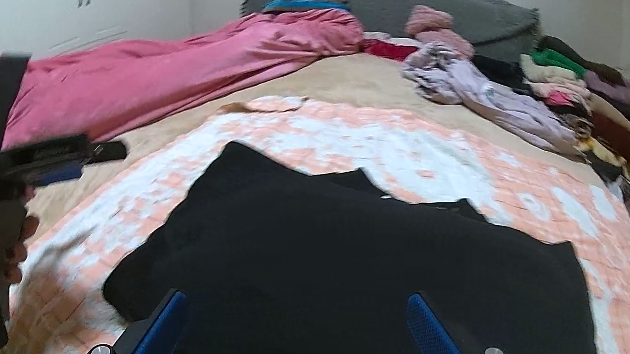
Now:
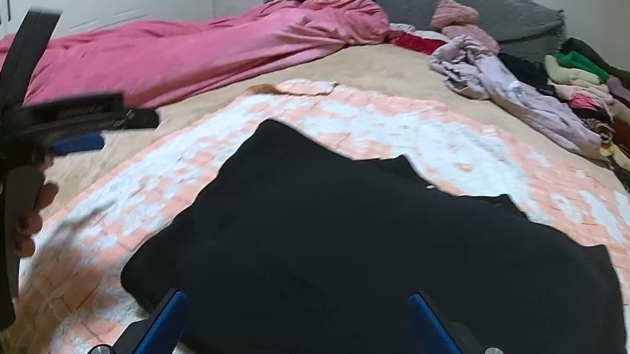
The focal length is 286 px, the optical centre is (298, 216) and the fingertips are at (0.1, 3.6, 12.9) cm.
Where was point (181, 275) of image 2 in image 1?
[156, 288]
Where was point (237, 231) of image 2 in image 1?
[202, 247]
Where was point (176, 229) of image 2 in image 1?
[151, 247]
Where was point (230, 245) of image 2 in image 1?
[196, 260]
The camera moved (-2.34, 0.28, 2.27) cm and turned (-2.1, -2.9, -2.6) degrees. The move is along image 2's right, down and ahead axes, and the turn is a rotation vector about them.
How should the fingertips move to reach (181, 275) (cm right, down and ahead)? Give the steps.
Same point in image 1: (156, 288)
Lens distortion: too large to triangulate
Estimated depth ≈ 17.5 cm
Right of the camera ≈ -7.7 cm
Down from the camera ≈ 3.9 cm
From the fingertips = (right, down, depth) − fingertips = (-7.7, 3.9, 17.5) − (0.1, 3.6, 12.9) = (-7.8, 0.3, 4.6) cm
Between the fingers? no
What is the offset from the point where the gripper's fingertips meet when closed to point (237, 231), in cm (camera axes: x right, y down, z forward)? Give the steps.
Same point in image 1: (202, 247)
Lens distortion: too large to triangulate
Estimated depth ≈ 20.1 cm
Right of the camera = (x − centre x) × depth / focal length = (237 − 298) × 20.1 / 286 = -4.3 cm
Down from the camera = (y − centre y) × depth / focal length = (231 − 216) × 20.1 / 286 = 1.1 cm
From the fingertips = (right, down, depth) − fingertips = (-4.3, 1.1, 20.1) − (0.1, 3.6, 12.9) = (-4.4, -2.5, 7.2) cm
Between the fingers? no
